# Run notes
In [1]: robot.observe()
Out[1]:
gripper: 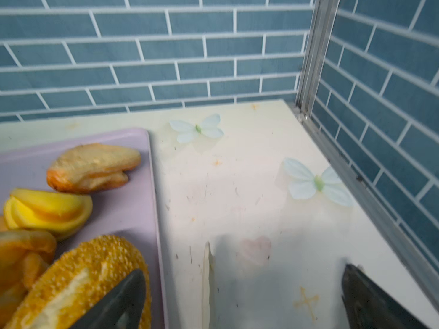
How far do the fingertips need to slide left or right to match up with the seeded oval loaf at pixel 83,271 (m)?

Left: 0.119 m.

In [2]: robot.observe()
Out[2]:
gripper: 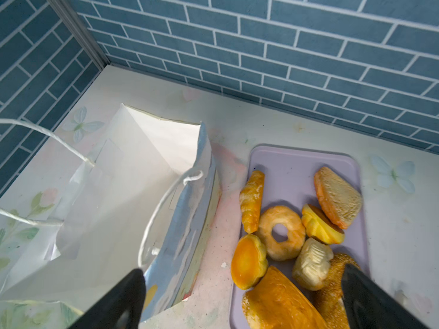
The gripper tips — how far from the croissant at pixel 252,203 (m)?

0.304 m.

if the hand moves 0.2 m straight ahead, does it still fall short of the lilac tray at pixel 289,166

Yes.

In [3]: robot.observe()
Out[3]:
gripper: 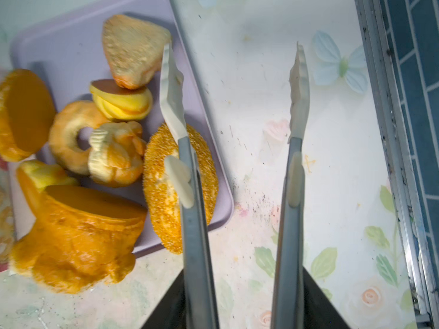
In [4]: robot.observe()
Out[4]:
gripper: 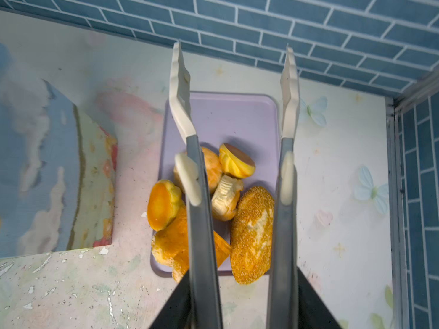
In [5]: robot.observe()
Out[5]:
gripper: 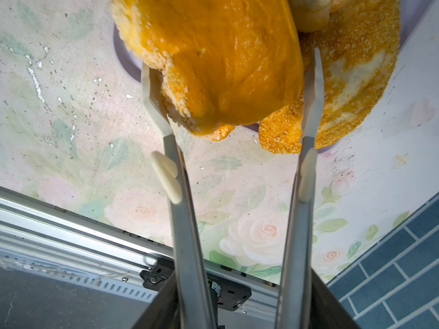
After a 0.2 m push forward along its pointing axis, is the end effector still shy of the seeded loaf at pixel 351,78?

No.

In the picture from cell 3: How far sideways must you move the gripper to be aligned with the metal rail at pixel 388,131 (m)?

Right: 0.238 m.

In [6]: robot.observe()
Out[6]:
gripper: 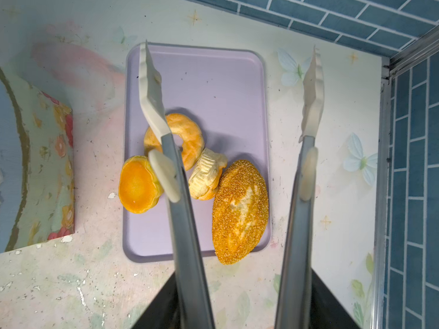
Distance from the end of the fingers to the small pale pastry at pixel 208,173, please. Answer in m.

0.222 m.

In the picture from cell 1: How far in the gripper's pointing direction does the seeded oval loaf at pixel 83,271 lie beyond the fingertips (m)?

0.041 m.

